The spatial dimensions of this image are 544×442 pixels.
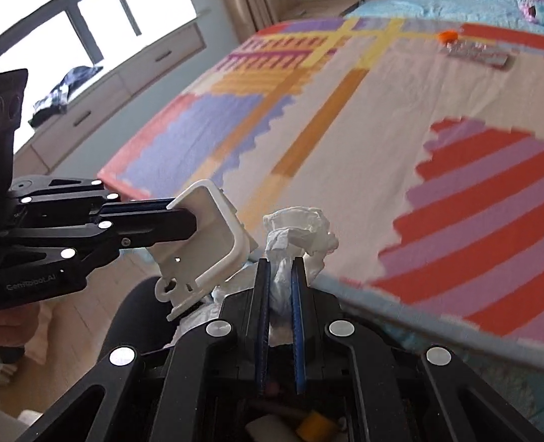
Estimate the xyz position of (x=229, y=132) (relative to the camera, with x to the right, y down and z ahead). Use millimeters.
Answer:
(-51, -103, 349)

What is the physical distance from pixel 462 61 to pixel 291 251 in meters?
0.348

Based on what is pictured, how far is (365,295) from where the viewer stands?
0.178 metres

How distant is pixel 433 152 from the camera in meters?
0.228

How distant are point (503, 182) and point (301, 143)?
0.615 ft

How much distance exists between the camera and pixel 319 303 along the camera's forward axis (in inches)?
3.78

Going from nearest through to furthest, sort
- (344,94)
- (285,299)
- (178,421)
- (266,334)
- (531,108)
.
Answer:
(178,421), (266,334), (285,299), (531,108), (344,94)

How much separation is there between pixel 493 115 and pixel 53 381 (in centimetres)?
166.6

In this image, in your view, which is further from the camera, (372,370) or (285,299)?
(285,299)

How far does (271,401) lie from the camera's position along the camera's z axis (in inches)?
15.35

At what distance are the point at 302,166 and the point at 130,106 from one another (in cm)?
143.4

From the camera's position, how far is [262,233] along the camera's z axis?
0.237 m

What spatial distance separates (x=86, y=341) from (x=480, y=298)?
1.415m

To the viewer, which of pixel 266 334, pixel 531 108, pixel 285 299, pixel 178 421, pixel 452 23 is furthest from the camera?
pixel 452 23

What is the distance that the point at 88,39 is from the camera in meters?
1.581

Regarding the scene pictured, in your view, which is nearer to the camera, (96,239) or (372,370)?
(372,370)

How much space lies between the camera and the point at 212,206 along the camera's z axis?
6.21 inches

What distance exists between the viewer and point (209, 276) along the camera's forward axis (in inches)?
5.32

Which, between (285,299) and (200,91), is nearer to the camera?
(285,299)

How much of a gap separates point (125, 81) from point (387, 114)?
1460mm

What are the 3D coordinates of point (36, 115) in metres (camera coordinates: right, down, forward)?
(-1.095, -0.456, 1.056)

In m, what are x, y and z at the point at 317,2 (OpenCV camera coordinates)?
(0.316, -1.571, 1.812)

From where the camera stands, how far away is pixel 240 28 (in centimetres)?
165.1
